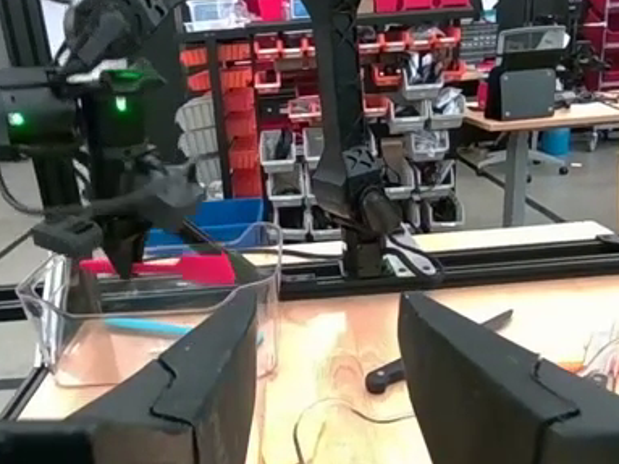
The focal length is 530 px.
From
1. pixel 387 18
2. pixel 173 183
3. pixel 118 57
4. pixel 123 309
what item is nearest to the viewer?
pixel 118 57

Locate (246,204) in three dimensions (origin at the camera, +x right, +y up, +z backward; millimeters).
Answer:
(-315, 137, -2555)

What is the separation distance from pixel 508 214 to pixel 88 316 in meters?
2.434

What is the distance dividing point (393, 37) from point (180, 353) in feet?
7.404

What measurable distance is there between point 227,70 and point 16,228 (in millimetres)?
2089

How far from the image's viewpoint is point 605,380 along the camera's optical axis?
18.37 inches

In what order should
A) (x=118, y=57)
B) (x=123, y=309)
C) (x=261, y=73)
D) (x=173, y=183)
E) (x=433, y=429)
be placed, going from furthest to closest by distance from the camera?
(x=261, y=73)
(x=123, y=309)
(x=173, y=183)
(x=118, y=57)
(x=433, y=429)

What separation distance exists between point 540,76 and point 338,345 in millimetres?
1956

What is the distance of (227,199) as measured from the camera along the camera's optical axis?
2.602 meters

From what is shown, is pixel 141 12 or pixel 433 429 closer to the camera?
pixel 433 429

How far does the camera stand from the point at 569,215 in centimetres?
319.4

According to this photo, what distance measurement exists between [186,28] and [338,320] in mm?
2479

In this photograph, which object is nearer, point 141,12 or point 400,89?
point 141,12

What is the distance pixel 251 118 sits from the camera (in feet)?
8.457

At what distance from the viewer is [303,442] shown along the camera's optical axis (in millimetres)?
426

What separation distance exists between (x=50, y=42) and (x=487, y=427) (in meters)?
0.611

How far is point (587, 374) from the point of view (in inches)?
18.70

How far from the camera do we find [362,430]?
1.430ft

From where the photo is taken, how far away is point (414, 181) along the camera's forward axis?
233.8 centimetres

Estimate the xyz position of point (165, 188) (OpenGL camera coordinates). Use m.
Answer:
(-0.134, 0.041, -0.475)

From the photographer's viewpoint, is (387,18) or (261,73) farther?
(261,73)

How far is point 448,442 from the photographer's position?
3.27 inches

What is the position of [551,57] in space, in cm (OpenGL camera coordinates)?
(96.6, 69.9, -211.6)
